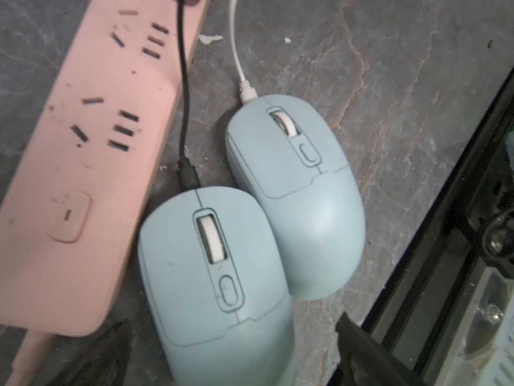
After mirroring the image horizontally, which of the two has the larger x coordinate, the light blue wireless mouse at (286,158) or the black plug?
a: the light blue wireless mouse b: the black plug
b
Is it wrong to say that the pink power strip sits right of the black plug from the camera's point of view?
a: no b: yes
b
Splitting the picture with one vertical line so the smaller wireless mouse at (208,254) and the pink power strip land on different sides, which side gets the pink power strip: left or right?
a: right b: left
b
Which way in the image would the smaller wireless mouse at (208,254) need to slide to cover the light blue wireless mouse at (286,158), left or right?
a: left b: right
b
